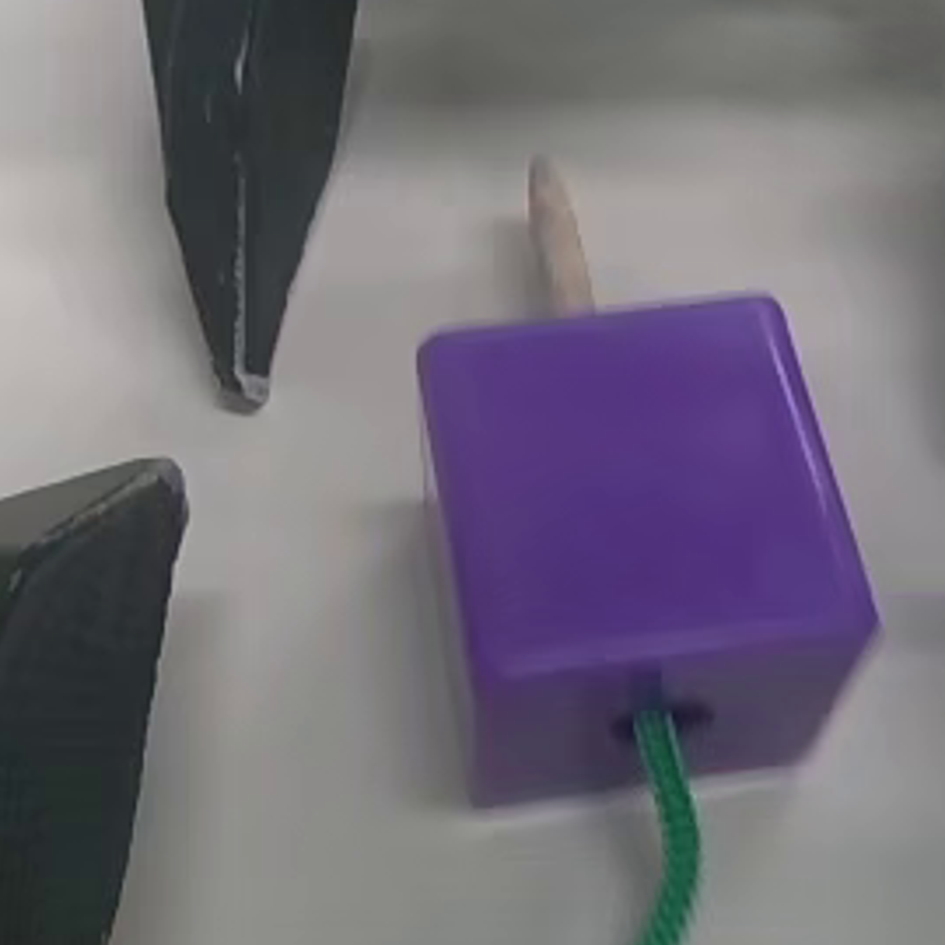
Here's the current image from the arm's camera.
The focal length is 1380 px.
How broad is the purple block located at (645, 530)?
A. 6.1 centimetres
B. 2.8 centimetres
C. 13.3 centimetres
B. 2.8 centimetres

